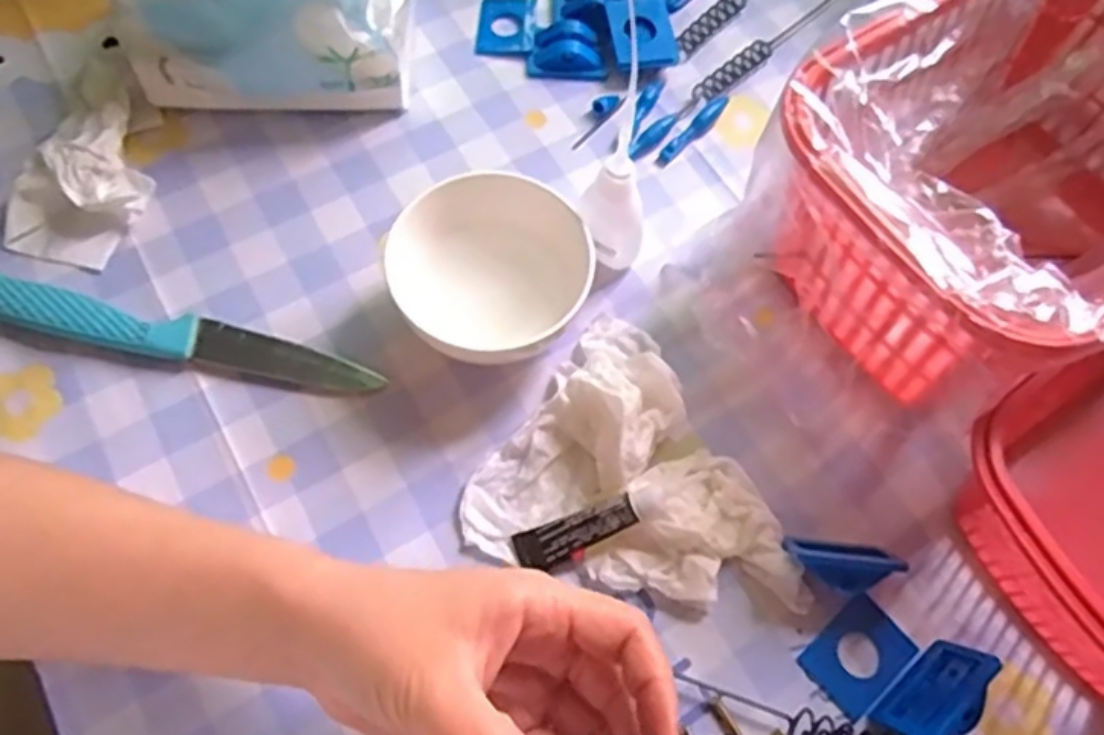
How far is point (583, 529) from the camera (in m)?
0.353
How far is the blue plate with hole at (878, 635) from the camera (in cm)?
35.4
